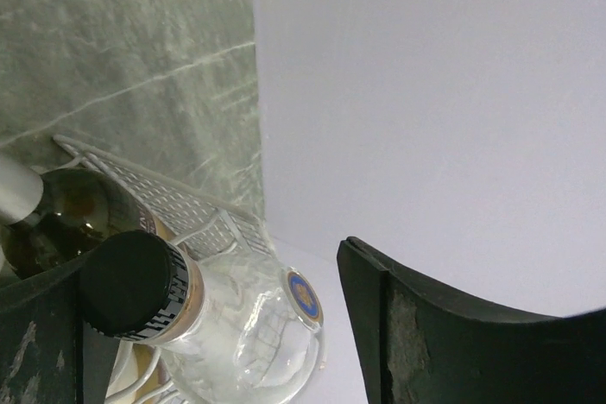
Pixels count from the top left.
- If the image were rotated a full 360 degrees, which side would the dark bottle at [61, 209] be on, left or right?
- left
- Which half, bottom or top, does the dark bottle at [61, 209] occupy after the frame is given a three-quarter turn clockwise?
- bottom
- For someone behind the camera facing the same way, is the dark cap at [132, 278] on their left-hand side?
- yes
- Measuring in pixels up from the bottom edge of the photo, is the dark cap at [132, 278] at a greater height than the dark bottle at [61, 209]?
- no
